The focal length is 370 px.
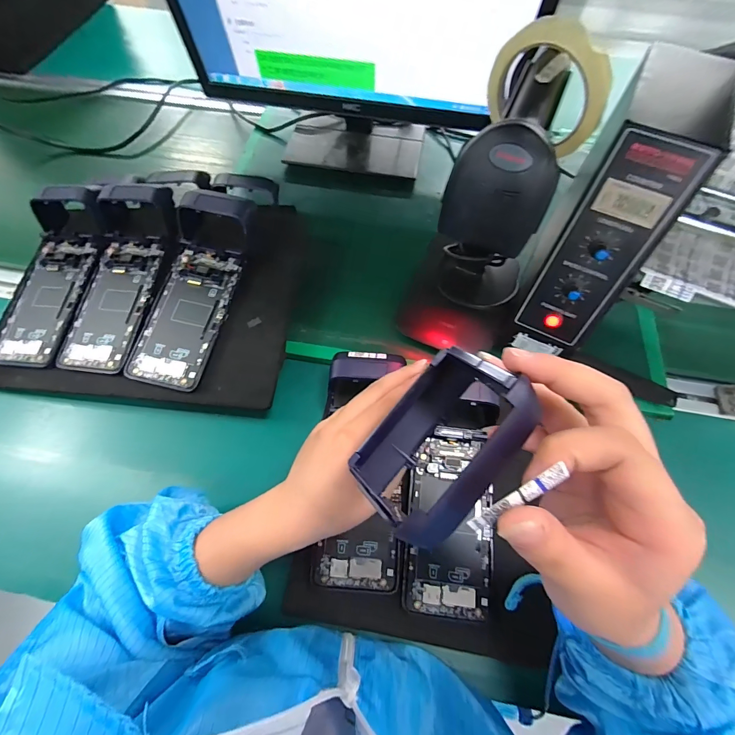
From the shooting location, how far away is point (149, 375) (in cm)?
38.0

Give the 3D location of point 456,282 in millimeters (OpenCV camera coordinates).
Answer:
(109, -104, 452)

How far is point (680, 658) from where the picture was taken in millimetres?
201

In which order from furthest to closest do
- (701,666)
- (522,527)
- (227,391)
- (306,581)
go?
(227,391) > (306,581) > (701,666) > (522,527)

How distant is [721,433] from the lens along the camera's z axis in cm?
45.2

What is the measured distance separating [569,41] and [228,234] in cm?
39.7

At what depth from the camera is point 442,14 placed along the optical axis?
39.8 cm

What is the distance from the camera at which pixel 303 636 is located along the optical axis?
0.811 feet

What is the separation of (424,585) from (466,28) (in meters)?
0.57

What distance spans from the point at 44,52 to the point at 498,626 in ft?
4.07

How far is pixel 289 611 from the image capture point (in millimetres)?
340

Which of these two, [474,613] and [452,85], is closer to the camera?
[474,613]

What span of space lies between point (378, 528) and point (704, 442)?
0.44 metres

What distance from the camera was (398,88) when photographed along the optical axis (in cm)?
47.7

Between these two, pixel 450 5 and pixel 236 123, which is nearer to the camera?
pixel 450 5

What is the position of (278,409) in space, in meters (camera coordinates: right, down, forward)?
(-0.107, 0.051, 0.443)

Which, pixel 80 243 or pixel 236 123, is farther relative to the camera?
pixel 236 123

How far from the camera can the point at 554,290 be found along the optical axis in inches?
13.73

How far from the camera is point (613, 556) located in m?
0.13

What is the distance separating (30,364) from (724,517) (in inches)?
32.43

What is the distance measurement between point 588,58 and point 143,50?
1137mm

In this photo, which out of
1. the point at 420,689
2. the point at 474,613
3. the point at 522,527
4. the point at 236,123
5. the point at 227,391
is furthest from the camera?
the point at 236,123

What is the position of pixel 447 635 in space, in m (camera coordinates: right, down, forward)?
(0.075, 0.249, 0.343)
